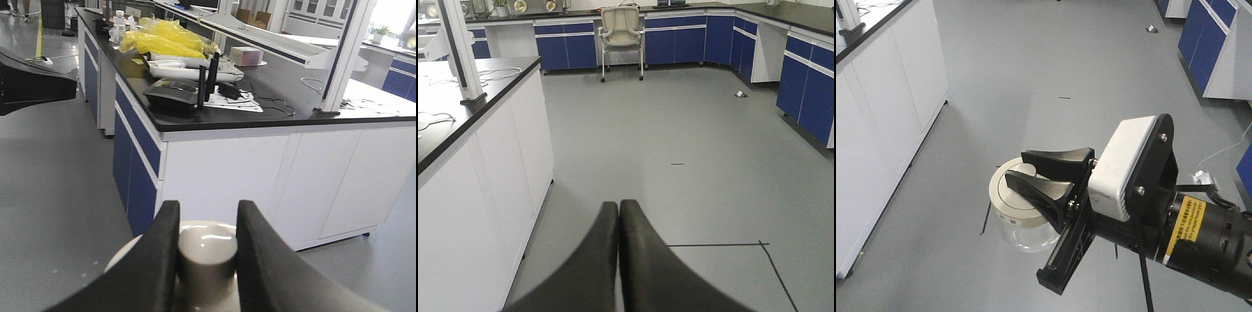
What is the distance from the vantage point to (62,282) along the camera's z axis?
1.305 metres

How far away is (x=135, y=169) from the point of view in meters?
1.403

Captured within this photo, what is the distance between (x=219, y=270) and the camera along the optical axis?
0.349 ft

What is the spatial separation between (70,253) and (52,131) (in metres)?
1.354

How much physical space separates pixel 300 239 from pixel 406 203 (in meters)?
1.224

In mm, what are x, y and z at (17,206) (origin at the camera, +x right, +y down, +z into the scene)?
(-965, 311, 1679)

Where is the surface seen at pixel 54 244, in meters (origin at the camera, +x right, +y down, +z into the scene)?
(-0.682, 0.448, 1.478)

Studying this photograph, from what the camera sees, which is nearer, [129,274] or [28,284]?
[129,274]

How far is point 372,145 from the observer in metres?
1.497

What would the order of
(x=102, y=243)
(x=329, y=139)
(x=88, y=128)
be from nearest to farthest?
1. (x=329, y=139)
2. (x=102, y=243)
3. (x=88, y=128)

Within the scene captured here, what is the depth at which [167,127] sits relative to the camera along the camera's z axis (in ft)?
3.293

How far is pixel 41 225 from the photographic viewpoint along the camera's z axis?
5.159 ft

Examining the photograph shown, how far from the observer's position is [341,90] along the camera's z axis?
1.308 m

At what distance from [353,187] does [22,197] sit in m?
1.722

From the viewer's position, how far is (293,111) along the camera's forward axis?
4.226 ft

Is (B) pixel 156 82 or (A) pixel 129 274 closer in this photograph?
(A) pixel 129 274

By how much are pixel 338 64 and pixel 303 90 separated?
407mm

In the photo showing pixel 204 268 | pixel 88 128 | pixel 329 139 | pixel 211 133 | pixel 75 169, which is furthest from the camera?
pixel 88 128

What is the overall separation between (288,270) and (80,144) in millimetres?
2477

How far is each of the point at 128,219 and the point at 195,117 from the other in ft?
2.687

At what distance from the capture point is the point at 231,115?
113.8cm

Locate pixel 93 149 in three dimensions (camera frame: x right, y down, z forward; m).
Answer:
(-0.799, 0.027, 2.331)

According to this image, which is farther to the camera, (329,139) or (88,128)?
(88,128)
